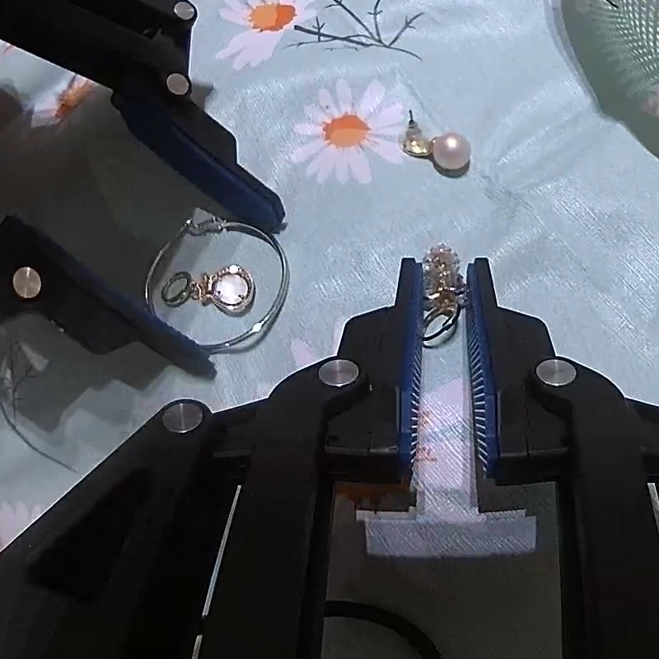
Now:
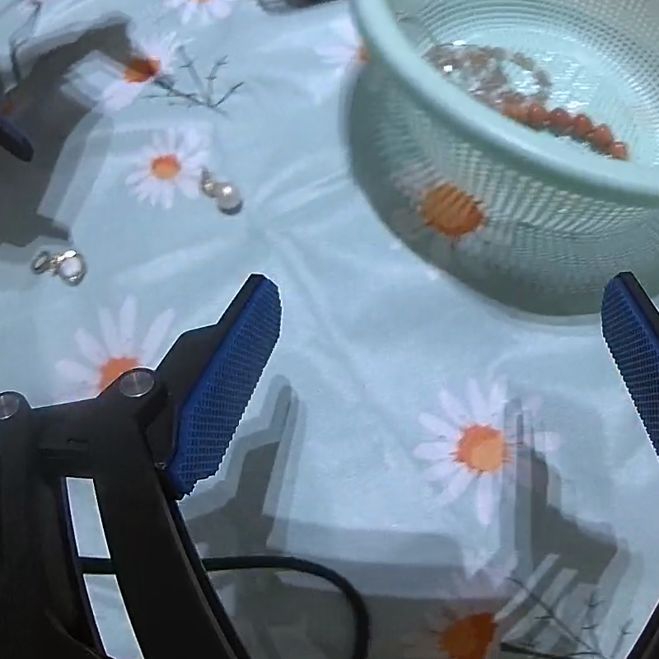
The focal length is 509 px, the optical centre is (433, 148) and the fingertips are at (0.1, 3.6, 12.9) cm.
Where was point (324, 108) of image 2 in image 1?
[533, 35]
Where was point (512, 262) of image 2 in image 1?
out of view
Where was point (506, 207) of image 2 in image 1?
out of view
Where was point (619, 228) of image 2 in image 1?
out of view
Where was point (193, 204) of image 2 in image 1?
[401, 172]
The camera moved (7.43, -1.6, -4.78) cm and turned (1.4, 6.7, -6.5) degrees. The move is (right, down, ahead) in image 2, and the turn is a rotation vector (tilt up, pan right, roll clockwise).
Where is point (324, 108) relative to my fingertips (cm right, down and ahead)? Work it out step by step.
Match in image 1: (533, 35)
Lens distortion: small
With the camera's turn undone = (533, 35) rotated by (-1.4, -6.7, 6.5) degrees = (483, 58)
Shift in x = 483 - 324 = 159 px
Pixels from centre = 483 - 433 = 50 px
Depth = (focal length * move right - pixels from centre * move ahead) / shift = (509 * 7.43 - 50 * (-4.78)) / 159 = (3781.87 - (-239)) / 159 = 4020.87 / 159 = 25.3 cm
Right of the camera = (x - centre x) * depth / focal length = (324 - 433) * 25.3 / 509 = -5.4 cm
Down from the camera = (y - centre y) * depth / focal length = (108 - 148) * 25.3 / 509 = -2.0 cm
From the fingertips = (right, down, depth) - fingertips = (-5.4, -2.0, 25.3) - (0.1, 3.6, 12.9) = (-5.5, -5.6, 12.4) cm
If I closed now, would that point be between the fingertips? no
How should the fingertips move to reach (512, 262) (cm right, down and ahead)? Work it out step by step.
Match in image 1: out of view, so can't triangulate
Depth by eye: about 20.5 cm
Right of the camera: about 3.3 cm
Down from the camera: about 4.7 cm
From the fingertips = (right, down, depth) - fingertips = (3.3, 4.7, 20.5) - (0.1, 3.6, 12.9) = (3.2, 1.1, 7.6) cm
If I closed now, would that point be between the fingertips? no
